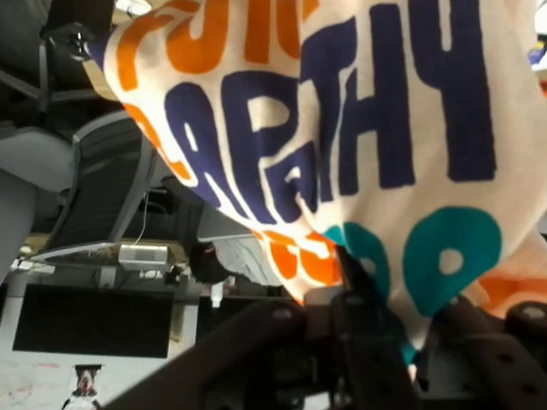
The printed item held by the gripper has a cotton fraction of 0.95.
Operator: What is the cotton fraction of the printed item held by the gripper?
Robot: 0.95
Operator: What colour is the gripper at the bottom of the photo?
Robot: Black
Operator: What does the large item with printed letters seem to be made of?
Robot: Soft fabric
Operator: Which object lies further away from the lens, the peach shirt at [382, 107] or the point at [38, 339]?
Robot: the point at [38, 339]
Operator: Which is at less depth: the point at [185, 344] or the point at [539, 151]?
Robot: the point at [539, 151]
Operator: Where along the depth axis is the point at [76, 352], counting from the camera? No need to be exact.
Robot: 3.0 m
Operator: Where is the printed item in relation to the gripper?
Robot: The printed item is between the gripper's jaws.
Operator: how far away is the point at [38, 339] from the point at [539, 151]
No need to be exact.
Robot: 3.4 m
